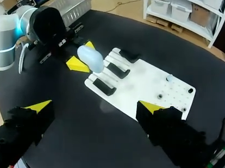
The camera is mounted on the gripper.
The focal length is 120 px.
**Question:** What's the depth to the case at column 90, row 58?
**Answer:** 17.8 centimeters.

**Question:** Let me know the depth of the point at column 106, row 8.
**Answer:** 177.9 centimeters.

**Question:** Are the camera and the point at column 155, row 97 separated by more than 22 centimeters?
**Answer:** Yes.

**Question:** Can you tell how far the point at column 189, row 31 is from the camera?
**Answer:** 134.1 centimeters.

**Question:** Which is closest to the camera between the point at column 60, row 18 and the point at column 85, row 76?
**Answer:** The point at column 60, row 18.

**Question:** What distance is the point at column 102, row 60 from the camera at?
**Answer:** 18.6 centimeters.

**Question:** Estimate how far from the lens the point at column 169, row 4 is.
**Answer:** 117.7 centimeters.

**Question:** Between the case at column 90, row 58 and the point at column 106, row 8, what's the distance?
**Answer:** 208.0 centimeters.

